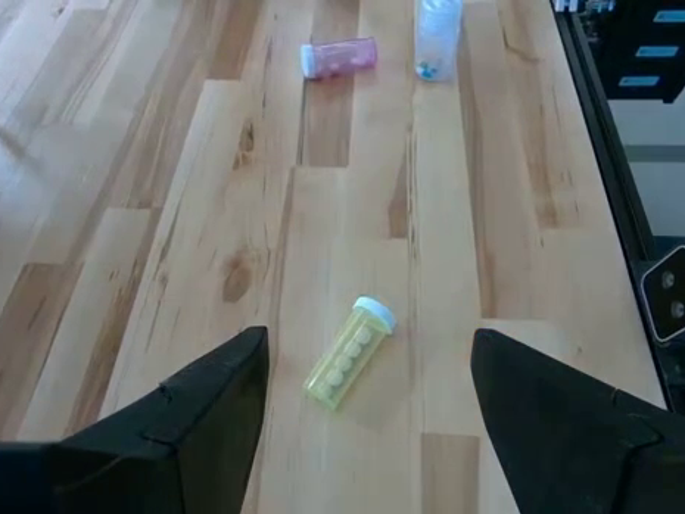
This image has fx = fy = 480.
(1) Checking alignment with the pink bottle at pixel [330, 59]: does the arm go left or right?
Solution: Should be left.
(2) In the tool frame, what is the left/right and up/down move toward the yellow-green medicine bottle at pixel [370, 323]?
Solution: The gripper should go 0.010 metres right and 0.075 metres down.
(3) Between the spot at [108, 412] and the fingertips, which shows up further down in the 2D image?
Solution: The spot at [108, 412] is further down in the 2D image.
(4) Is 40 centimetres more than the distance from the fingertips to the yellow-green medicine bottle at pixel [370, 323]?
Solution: Yes
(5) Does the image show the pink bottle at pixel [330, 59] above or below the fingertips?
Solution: In the image, the pink bottle at pixel [330, 59] is above the fingertips.
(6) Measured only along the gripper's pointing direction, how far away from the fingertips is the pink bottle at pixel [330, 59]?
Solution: 0.340 metres along the approach axis.
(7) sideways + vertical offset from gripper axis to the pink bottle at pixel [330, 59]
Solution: To center the pink bottle at pixel [330, 59] on the tool axis, the gripper moves 0.016 metres left and 0.084 metres up.
